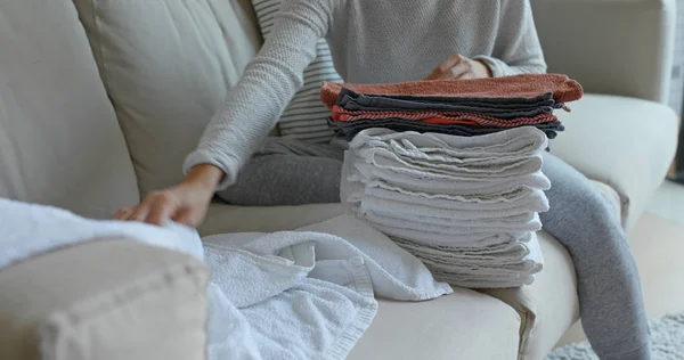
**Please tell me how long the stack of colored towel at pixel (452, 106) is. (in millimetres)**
305mm

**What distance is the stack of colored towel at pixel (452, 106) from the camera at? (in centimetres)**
131.7cm

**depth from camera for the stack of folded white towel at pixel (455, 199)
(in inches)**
51.1in

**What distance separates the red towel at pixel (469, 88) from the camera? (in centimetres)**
136.9cm

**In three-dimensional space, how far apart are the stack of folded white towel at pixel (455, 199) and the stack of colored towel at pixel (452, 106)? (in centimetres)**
11.5cm

